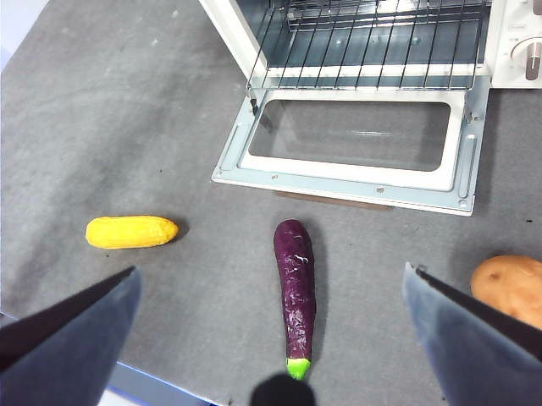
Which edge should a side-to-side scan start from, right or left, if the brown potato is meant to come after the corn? Left
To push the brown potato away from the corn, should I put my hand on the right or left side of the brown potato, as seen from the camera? Left
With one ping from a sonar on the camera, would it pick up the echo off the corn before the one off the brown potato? No
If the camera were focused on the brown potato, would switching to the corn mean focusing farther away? Yes
